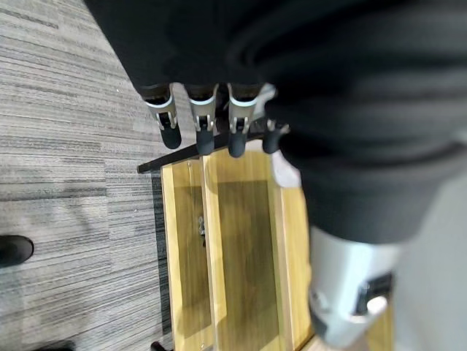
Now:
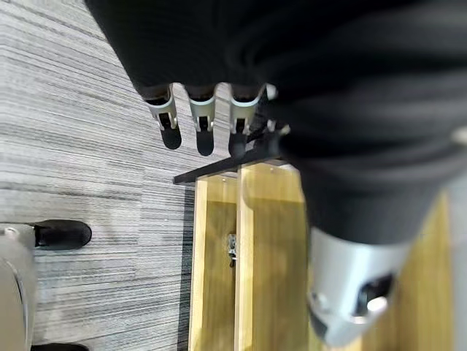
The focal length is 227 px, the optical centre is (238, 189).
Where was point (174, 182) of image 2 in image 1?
[139, 171]
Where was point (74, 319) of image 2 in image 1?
[54, 321]
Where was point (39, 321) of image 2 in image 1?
[18, 329]
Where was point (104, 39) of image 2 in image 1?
[36, 20]
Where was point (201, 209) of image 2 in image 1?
[169, 196]
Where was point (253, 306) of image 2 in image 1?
[228, 283]
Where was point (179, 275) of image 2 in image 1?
[155, 261]
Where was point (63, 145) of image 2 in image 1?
[9, 147]
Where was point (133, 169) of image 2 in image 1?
[93, 163]
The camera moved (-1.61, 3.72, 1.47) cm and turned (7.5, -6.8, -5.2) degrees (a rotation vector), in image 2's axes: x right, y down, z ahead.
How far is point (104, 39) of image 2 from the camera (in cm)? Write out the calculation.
Same point in image 1: (36, 20)
Lens distortion: too large to triangulate
Estimated depth ≈ 59.2 cm
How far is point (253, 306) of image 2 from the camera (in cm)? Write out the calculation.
Same point in image 1: (228, 283)
Lens distortion: small
Without the rotation = (228, 283) rotated by (-7.5, 6.8, 5.2) degrees = (245, 320)
Shift in y = 320 - 306 = 14 px
Pixels from centre = 320 - 189 = 131 px
Depth = (focal length * move down - pixels from centre * move ahead) / shift = (227 * 3.72 - 131 * 1.47) / 14 = (844.44 - 192.57) / 14 = 651.87 / 14 = 46.6 cm
